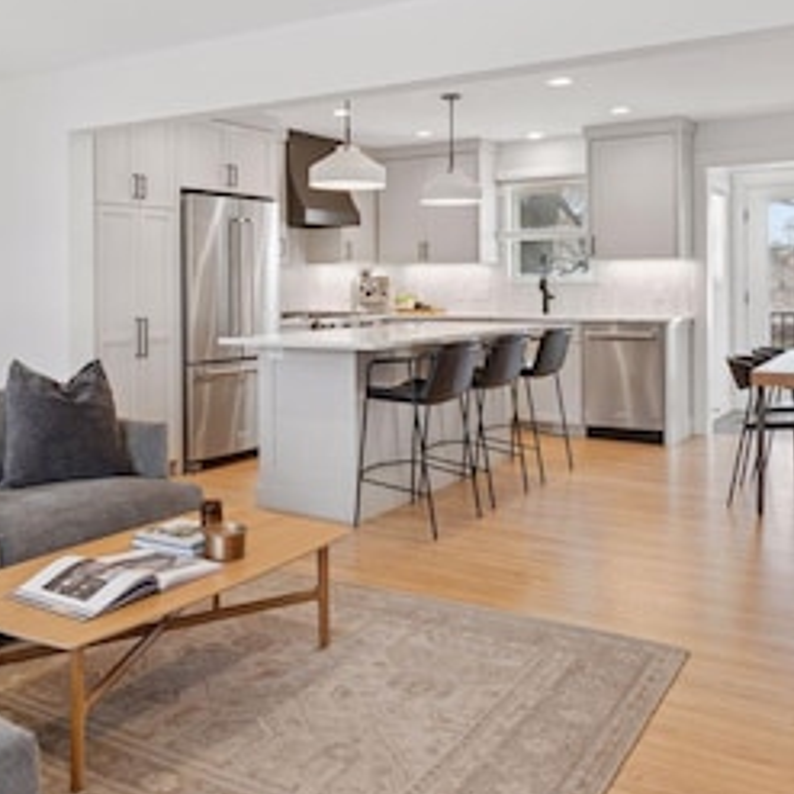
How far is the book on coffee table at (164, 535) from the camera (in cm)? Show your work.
Endpoints: (131, 544), (205, 534)
Real size: about 22.7 cm
Size in the image = sqrt((205 - 131)^2 + (544 - 534)^2) = 75 px
Focal length: about 920 px
Depth = focal length * real size / size in the image = 920 * 22.7 / 75 = 278.5 cm
